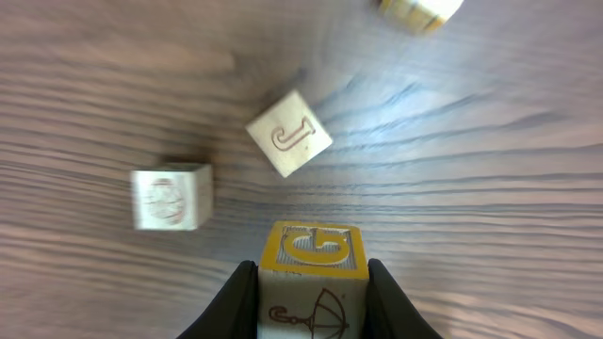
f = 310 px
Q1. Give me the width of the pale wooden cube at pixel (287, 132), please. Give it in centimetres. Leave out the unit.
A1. 2.9

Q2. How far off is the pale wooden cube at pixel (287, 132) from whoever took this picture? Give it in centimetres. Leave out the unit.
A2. 14.3

